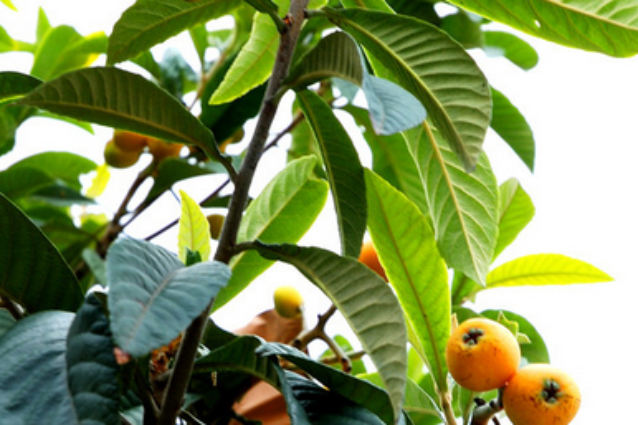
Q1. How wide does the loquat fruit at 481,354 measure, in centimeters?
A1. About 4.1 cm across.

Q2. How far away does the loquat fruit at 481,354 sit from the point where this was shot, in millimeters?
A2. Estimated at 910 mm.

